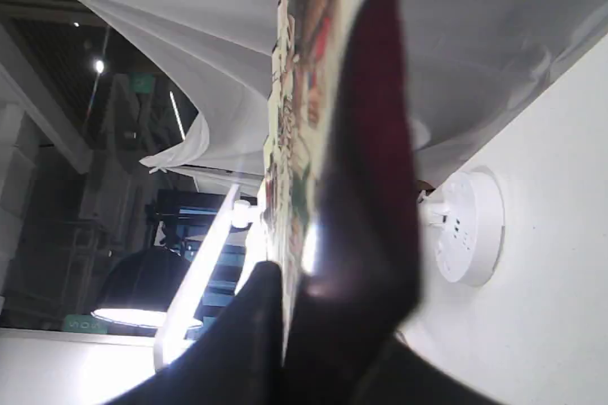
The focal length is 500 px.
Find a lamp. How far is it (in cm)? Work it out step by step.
Pixel: (142, 283)
Opposite edges: (123, 324), (159, 247)
Apparent size = √((159 - 123)² + (324 - 247)²) = 85 px
Actual size ≈ 59.9 cm
Depth = focal length × actual size / apparent size = 500 × 59.9 / 85 = 352.4 cm
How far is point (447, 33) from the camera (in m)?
1.544
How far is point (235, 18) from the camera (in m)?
1.634
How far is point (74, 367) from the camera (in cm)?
358.8
